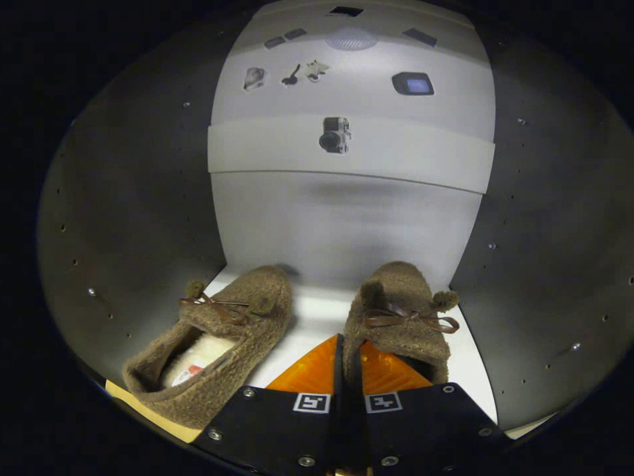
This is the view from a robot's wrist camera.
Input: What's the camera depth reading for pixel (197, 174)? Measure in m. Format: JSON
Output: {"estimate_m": 0.225}
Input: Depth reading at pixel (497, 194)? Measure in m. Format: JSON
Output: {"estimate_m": 0.165}
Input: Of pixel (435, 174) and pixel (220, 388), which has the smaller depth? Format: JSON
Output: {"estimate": "pixel (220, 388)"}
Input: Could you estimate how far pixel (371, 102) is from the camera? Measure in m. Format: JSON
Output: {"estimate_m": 0.178}
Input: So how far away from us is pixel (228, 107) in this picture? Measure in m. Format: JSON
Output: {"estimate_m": 0.201}
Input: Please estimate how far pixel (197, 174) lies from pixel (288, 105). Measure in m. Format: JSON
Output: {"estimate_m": 0.138}
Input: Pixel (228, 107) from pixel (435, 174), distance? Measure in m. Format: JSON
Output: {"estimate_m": 0.259}
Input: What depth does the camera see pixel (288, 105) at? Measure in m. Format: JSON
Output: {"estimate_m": 0.194}
